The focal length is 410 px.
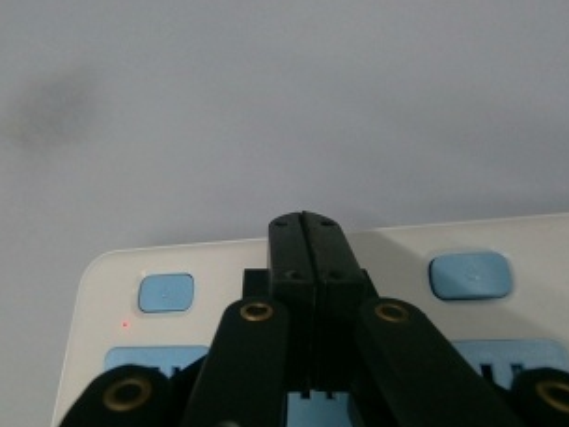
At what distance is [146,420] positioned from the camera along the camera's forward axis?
0.05m

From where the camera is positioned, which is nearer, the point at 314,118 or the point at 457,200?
the point at 457,200

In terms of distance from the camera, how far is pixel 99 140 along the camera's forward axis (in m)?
0.19

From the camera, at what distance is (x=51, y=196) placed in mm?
183

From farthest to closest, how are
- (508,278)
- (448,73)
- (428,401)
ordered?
(448,73)
(508,278)
(428,401)

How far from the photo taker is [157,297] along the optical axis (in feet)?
0.39

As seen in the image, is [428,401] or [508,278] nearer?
[428,401]

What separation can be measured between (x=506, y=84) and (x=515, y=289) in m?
0.09

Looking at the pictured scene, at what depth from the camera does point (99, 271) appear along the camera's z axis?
0.13m

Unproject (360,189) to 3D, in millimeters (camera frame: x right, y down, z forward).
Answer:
(28, -9, 150)

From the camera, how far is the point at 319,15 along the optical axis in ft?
0.63

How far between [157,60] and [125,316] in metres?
0.14

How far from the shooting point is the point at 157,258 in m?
0.13

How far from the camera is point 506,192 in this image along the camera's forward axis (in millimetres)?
139

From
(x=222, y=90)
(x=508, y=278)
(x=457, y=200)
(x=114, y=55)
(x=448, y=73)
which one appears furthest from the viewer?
(x=114, y=55)

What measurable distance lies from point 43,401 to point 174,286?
77mm

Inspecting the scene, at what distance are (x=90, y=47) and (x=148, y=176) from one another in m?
0.10

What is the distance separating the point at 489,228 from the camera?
11.2 centimetres

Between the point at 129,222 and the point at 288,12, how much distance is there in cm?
12.5

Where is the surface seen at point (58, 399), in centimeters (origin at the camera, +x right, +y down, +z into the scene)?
(-6.5, 5.4, 11.2)

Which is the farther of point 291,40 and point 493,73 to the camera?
point 291,40

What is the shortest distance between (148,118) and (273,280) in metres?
0.14

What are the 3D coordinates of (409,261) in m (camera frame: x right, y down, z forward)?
(0.034, 0.013, 0.112)
